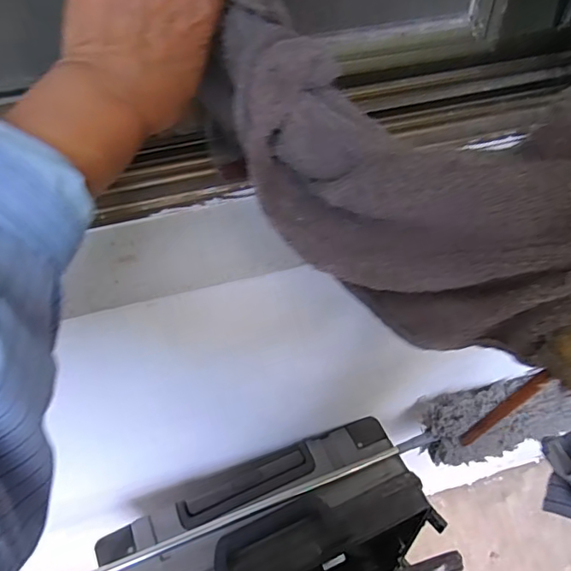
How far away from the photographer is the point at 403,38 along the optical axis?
1.607 feet

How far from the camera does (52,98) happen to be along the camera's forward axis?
0.963 feet

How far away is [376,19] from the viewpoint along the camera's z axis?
475 mm

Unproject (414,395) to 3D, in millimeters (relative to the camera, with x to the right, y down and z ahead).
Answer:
(190, 162, 759)

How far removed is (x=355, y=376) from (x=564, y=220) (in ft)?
1.962

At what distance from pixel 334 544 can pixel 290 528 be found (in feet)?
0.190

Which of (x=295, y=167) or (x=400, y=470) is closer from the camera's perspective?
(x=295, y=167)

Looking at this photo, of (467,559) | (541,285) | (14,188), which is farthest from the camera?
(467,559)

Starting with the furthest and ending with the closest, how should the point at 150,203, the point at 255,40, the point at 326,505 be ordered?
1. the point at 326,505
2. the point at 150,203
3. the point at 255,40

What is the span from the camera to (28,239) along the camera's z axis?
0.260 meters

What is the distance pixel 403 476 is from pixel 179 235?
43.4cm

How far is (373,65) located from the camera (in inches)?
19.82

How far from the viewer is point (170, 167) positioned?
1.534 feet

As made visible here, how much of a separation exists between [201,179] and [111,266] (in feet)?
0.347

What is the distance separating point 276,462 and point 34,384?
51.9cm

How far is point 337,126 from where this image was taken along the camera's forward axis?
0.963 feet

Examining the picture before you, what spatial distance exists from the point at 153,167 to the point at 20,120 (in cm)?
18.0

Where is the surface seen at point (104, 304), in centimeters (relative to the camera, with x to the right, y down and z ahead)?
(-13.9, 1.7, 42.9)

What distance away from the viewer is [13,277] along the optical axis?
255 mm

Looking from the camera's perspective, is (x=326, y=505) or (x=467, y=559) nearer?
(x=326, y=505)

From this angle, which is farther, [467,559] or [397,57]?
[467,559]

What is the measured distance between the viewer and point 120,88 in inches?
12.05

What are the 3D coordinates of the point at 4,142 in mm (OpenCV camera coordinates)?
(-128, -65, 263)
